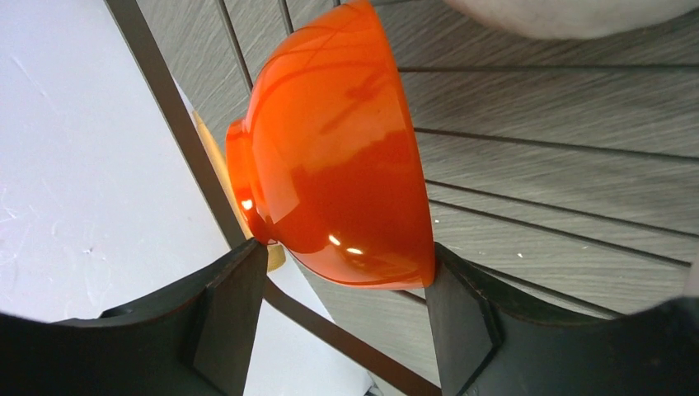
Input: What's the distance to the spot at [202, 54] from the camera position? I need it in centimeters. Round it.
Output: 32cm
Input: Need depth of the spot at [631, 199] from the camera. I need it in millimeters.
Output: 155mm
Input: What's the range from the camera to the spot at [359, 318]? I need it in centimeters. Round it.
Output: 41cm
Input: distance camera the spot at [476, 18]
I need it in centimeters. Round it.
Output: 15cm
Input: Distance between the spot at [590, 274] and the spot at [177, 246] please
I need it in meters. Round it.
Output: 0.43m
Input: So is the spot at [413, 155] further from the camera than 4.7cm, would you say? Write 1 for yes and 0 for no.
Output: 1
